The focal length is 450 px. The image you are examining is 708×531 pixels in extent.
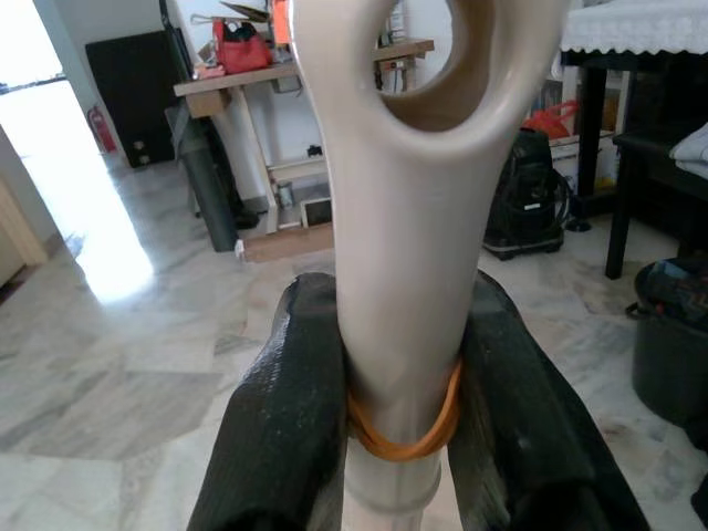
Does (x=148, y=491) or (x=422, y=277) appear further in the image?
(x=148, y=491)

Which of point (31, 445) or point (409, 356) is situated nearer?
point (409, 356)

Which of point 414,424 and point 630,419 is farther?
point 630,419

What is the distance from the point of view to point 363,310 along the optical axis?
64 mm

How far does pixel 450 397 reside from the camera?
73mm

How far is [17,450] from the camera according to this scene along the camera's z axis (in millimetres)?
1124

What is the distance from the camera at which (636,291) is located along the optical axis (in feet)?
3.00

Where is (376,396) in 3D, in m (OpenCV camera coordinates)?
(0.003, 0.021, 0.071)

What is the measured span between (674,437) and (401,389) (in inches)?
42.69

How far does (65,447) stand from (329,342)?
1339mm

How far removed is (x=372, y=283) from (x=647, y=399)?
111.4 cm

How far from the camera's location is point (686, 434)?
894 mm

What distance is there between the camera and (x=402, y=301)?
0.200 feet

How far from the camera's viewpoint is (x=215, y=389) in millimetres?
1206

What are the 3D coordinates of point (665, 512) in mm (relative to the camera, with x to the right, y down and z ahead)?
(535, 438, 792)

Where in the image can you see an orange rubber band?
[401, 450]

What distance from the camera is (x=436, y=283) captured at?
0.06 m

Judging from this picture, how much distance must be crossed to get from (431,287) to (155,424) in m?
1.25
